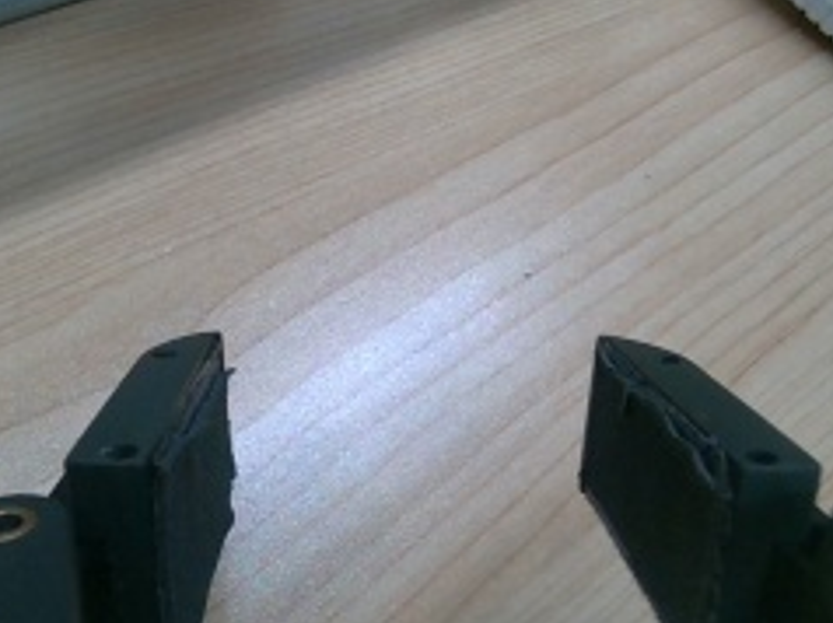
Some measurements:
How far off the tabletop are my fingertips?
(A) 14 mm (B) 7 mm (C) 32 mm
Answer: C
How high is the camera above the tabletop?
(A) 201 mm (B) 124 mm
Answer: B
